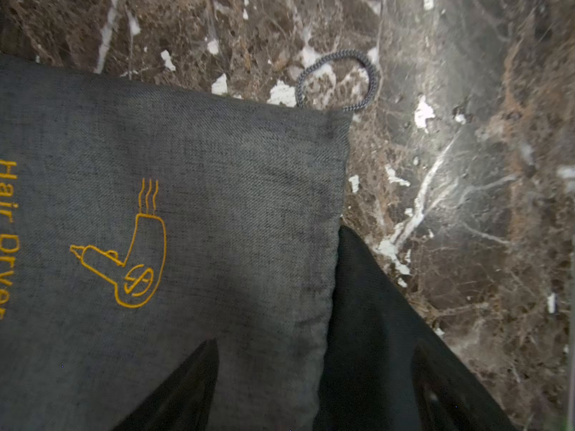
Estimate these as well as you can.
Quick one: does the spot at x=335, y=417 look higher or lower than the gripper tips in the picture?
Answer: lower
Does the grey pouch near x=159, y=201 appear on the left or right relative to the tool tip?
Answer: left
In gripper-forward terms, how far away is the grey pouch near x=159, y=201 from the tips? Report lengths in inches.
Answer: 2.5
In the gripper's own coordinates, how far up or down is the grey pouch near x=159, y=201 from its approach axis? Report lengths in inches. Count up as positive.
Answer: 1.3
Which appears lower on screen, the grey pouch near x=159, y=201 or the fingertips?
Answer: the fingertips
